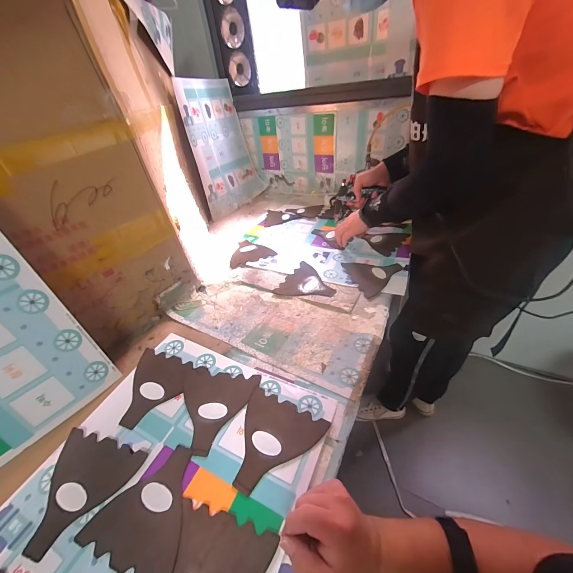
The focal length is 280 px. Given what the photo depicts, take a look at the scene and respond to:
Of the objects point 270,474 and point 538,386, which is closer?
point 270,474

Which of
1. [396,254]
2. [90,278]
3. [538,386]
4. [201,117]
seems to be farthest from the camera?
[538,386]

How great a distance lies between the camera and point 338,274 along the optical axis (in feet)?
2.471

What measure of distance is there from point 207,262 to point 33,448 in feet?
1.766

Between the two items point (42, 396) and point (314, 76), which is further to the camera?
point (314, 76)

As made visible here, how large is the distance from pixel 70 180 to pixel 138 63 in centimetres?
42.5

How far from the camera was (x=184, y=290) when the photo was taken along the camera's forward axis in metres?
0.721

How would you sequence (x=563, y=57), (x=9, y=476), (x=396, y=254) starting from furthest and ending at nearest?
(x=396, y=254) → (x=9, y=476) → (x=563, y=57)

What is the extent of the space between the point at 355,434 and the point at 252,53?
5.229ft

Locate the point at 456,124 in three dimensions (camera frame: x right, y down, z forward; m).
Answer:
(0.274, -0.262, 0.447)

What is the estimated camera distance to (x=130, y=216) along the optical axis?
1.938 ft

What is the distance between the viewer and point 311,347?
0.574m

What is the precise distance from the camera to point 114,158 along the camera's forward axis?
54.0 cm

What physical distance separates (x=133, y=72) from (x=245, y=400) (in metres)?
0.784

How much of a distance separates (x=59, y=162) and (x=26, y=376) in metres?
0.370

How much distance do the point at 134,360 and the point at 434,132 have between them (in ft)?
2.351

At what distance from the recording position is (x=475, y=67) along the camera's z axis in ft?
1.202

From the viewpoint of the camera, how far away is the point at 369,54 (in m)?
0.929

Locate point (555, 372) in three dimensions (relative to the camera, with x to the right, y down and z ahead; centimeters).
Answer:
(127.7, 40.6, 131.1)

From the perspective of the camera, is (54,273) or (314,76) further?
(314,76)

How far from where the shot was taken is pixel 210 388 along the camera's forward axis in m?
0.516

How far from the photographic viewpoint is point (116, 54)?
0.587 meters

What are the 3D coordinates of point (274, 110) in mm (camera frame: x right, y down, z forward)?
(-51, -745, 1167)
